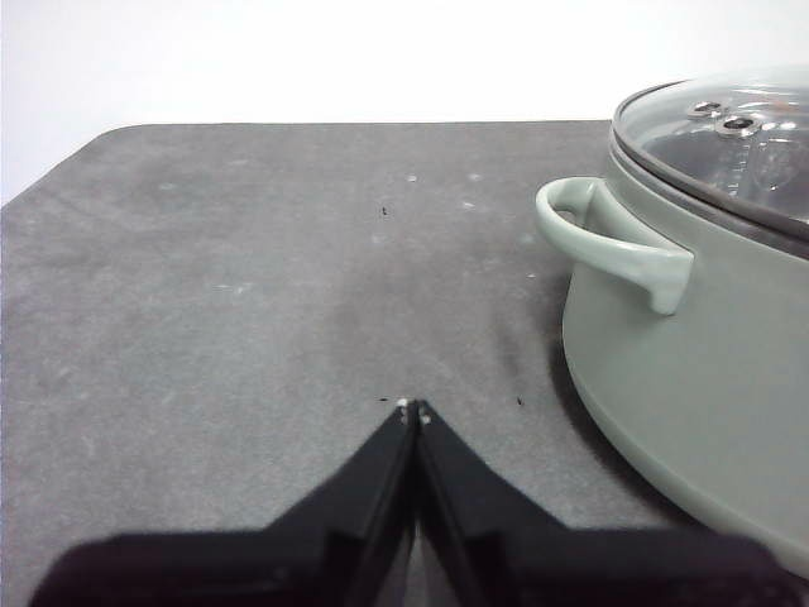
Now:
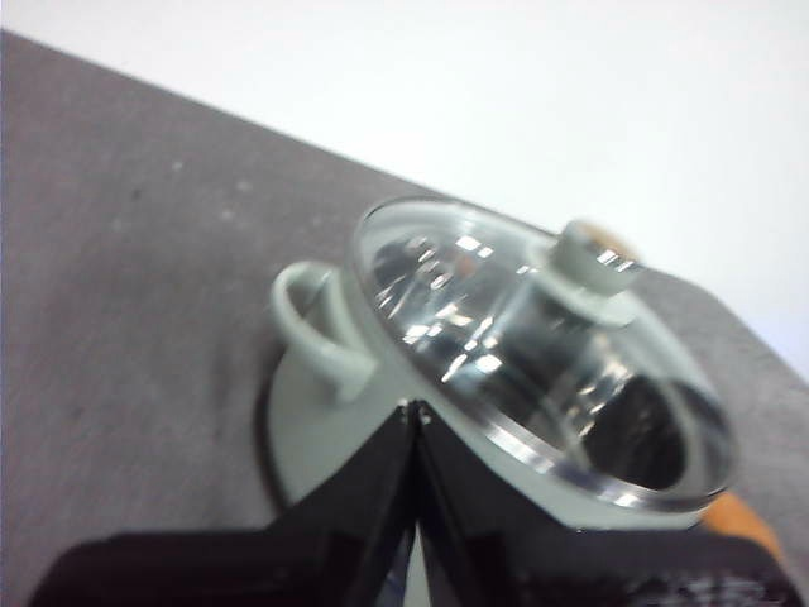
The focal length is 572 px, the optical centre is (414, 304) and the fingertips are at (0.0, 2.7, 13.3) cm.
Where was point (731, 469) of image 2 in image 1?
out of view
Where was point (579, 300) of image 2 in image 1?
out of view
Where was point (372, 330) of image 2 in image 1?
[675, 217]
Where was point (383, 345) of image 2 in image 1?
[698, 226]
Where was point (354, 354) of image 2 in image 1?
[659, 250]
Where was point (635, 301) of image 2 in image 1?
out of view
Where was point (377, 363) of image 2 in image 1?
[695, 253]
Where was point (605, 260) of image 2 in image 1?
out of view
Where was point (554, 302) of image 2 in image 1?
out of view
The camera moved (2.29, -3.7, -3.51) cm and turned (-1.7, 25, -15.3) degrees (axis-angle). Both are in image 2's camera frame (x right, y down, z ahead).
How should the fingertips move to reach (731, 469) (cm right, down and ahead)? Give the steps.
Match in image 1: out of view, so can't triangulate
Depth by eye: about 29.3 cm
Right of the camera = (x - centre x) * depth / focal length = (731 - 414) * 29.3 / 572 = 16.2 cm
Down from the camera = (y - centre y) * depth / focal length = (469 - 304) * 29.3 / 572 = 8.5 cm
Offset = (right, down, depth) - fingertips = (16.2, 8.5, 29.3) - (0.0, 2.7, 13.3) = (16.2, 5.8, 16.0) cm
Would the fingertips close on that exact spot? no
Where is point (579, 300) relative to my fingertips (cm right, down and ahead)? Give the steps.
Match in image 1: out of view, so can't triangulate
Depth by eye: about 28.2 cm
Right of the camera = (x - centre x) * depth / focal length = (579 - 414) * 28.2 / 572 = 8.1 cm
Down from the camera = (y - centre y) * depth / focal length = (300 - 304) * 28.2 / 572 = -0.2 cm
Offset = (right, down, depth) - fingertips = (8.1, -0.2, 28.2) - (0.0, 2.7, 13.3) = (8.1, -2.9, 14.9) cm
Would the fingertips close on that exact spot? no
